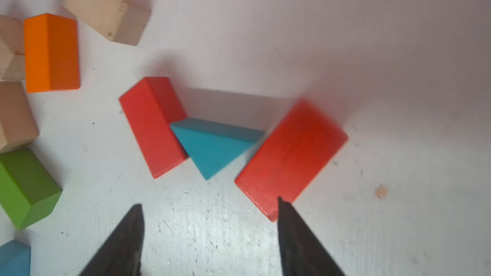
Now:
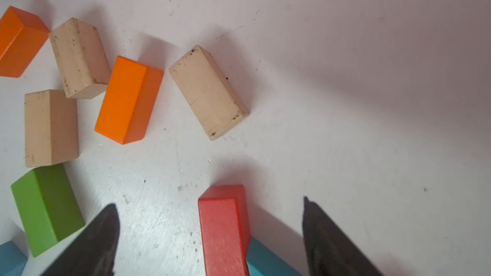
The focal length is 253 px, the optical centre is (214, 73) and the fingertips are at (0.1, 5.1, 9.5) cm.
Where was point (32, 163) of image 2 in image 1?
out of view
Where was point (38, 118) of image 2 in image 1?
out of view
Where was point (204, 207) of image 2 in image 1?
[125, 104]
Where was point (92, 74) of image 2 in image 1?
[12, 49]
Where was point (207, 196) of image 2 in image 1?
[126, 93]
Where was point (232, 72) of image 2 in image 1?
out of view
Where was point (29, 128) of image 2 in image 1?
out of view
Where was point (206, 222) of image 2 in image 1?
[132, 117]
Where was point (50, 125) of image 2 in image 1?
out of view
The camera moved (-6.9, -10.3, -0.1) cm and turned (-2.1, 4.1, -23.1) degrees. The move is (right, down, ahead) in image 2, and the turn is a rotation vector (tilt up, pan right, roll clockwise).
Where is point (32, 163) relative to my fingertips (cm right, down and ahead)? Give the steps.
Match in image 1: out of view, so can't triangulate
Estimated depth ≈ 21.9 cm
Right of the camera ≈ -15.7 cm
Down from the camera ≈ 7.3 cm
Offset = (right, down, depth) - fingertips = (-15.7, 7.3, 21.9) - (0.1, 5.1, 9.5) = (-15.8, 2.2, 12.4) cm
Between the fingers? no
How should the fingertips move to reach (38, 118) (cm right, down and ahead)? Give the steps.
Match in image 1: out of view, so can't triangulate
Estimated depth ≈ 22.5 cm
Right of the camera ≈ -15.7 cm
Down from the camera ≈ 3.7 cm
Offset = (right, down, depth) - fingertips = (-15.7, 3.7, 22.5) - (0.1, 5.1, 9.5) = (-15.8, -1.4, 13.0) cm
Between the fingers? no
